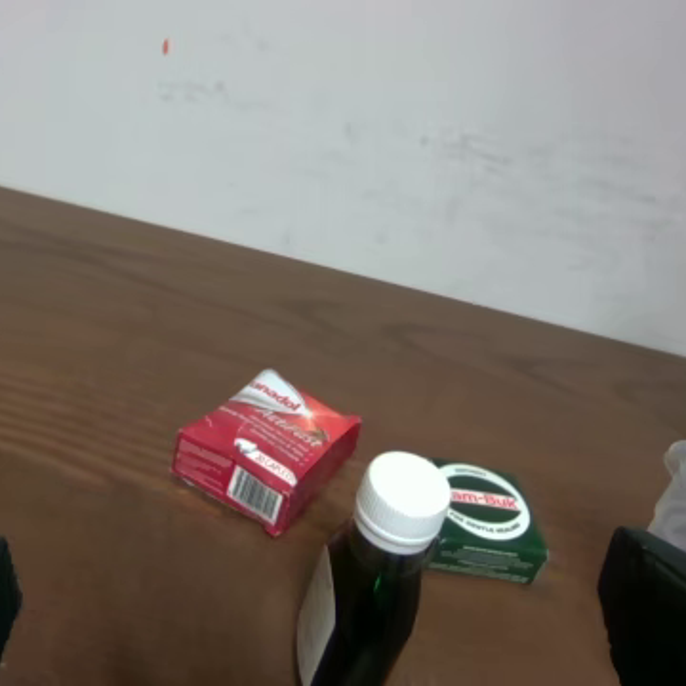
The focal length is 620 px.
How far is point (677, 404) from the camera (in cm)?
53.3
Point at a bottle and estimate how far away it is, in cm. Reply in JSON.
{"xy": [363, 591], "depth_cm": 21.4}
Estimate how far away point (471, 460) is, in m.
0.409
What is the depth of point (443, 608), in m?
0.304
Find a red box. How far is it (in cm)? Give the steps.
Pixel: (262, 450)
Edges: (212, 411), (325, 482)
Span in pixels = sqrt((325 - 212)^2 + (482 - 411)^2) = 133 px
Actual span: about 7.3 cm
Depth = focal length * actual span / span in pixels = 620 * 7.3 / 133 = 34.0 cm
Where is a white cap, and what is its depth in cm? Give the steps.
Pixel: (406, 488)
Edges: (379, 547), (423, 460)
Span in pixels = sqrt((423 - 379)^2 + (547 - 460)^2) = 97 px
Actual span: about 3.3 cm
Depth = focal length * actual span / span in pixels = 620 * 3.3 / 97 = 21.1 cm
